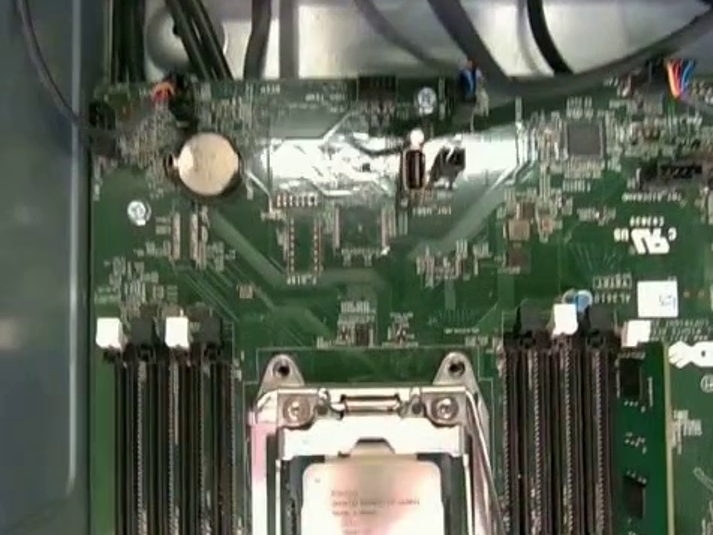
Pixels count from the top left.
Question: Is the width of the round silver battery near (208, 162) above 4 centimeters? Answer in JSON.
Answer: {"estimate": false}

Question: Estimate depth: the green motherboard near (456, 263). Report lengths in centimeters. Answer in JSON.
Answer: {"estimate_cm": 19.3}

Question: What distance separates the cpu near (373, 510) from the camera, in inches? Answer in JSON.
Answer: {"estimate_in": 7.1}

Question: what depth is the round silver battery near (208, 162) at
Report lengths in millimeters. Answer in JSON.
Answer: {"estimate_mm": 189}

